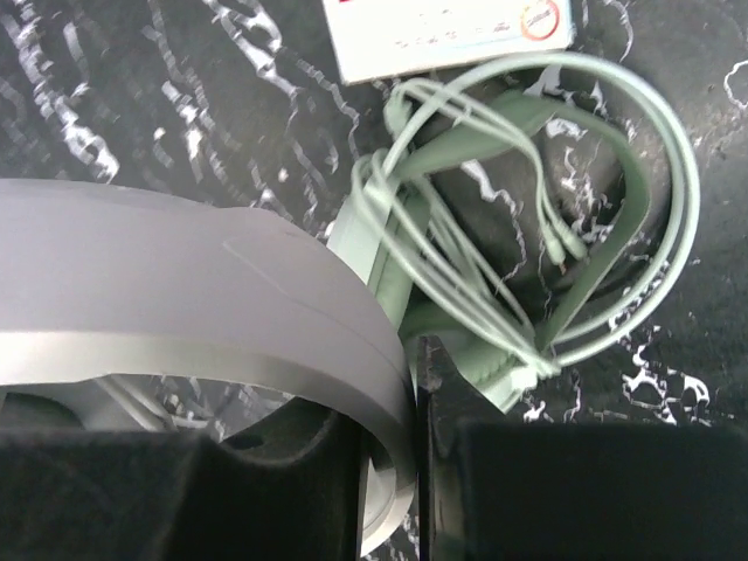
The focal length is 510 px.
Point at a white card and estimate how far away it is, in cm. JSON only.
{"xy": [444, 29], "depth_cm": 23.5}
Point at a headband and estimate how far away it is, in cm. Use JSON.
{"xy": [158, 281], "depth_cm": 7.0}
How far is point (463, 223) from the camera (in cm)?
32.2
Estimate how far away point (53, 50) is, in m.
0.325
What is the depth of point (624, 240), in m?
0.277
